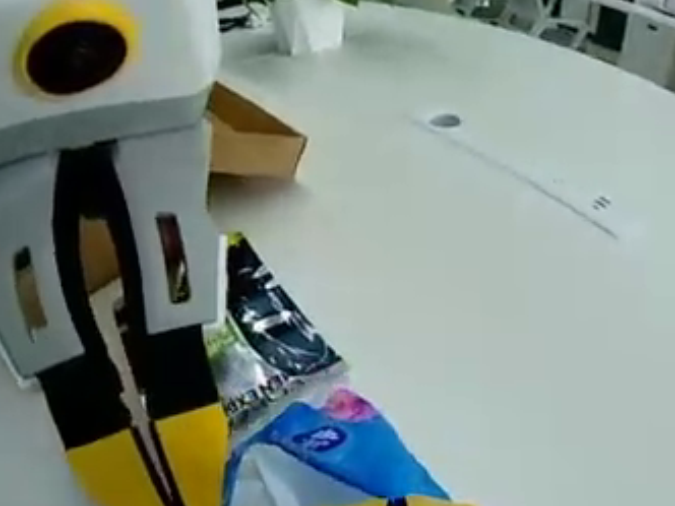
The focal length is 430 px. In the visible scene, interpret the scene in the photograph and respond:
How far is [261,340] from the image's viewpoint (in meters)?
0.262

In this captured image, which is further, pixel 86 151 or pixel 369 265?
pixel 369 265

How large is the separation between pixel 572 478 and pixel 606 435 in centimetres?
3.5

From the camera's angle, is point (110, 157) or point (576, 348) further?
point (576, 348)

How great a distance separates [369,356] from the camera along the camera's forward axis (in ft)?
0.819

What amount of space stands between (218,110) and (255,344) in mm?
369

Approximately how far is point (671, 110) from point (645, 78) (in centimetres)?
248.2

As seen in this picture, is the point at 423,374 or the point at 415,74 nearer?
the point at 423,374

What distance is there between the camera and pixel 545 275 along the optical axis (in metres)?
0.284

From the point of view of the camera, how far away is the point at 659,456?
169 millimetres

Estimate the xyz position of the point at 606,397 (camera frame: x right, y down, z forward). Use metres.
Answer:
(0.157, 0.082, 0.204)

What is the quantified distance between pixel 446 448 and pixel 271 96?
55.3cm

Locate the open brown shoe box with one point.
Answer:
(251, 135)

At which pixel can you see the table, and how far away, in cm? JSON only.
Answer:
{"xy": [659, 360], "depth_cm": 21.5}

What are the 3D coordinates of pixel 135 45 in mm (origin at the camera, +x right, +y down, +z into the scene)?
(-46, -47, 81)

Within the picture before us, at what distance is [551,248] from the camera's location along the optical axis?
1.001ft

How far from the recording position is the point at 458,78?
0.616 meters

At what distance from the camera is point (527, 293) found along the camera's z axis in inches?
10.76

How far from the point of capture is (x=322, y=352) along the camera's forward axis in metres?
0.252

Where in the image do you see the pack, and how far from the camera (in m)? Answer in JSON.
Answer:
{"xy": [336, 452], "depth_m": 0.146}
